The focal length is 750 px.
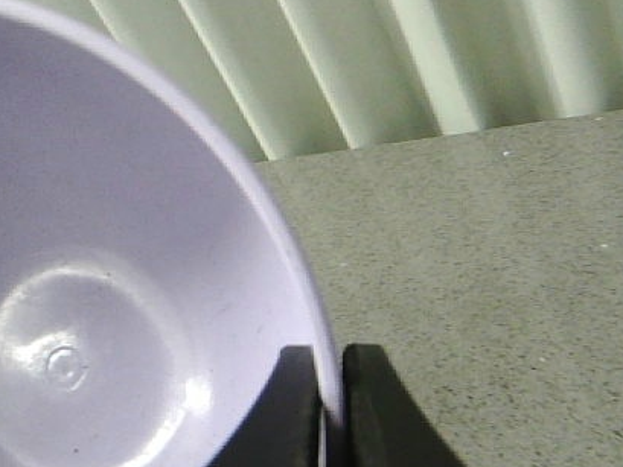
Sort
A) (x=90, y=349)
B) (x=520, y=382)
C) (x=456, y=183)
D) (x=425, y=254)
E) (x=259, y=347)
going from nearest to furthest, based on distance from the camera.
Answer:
(x=259, y=347) < (x=90, y=349) < (x=520, y=382) < (x=425, y=254) < (x=456, y=183)

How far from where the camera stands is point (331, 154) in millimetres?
961

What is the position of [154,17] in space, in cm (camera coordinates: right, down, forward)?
(-19.0, -26.3, 92.1)

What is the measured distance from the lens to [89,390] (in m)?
0.173

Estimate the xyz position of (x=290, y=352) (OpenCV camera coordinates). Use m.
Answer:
(-0.003, 0.018, 0.114)

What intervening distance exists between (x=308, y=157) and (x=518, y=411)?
517 millimetres

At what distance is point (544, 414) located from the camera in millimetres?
518

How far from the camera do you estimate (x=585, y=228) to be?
649 mm

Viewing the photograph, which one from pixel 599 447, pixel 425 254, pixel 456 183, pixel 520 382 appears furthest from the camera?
pixel 456 183

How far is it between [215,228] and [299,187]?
77.6 centimetres

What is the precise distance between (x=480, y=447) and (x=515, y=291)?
0.504 ft

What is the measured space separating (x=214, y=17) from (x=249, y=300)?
0.766 m

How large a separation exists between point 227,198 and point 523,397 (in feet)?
1.448

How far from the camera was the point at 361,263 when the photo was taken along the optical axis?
2.461 ft

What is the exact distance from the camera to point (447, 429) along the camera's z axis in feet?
1.792

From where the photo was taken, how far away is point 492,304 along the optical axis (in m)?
0.625

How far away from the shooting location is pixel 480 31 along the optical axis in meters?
0.744

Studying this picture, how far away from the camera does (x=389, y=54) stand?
831 millimetres

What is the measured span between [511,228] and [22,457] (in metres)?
0.579

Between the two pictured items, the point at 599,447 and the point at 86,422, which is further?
the point at 599,447

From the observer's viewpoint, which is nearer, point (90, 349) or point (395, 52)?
point (90, 349)

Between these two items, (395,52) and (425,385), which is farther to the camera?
(395,52)

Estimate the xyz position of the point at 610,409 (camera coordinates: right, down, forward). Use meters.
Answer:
(0.195, 0.116, 0.497)
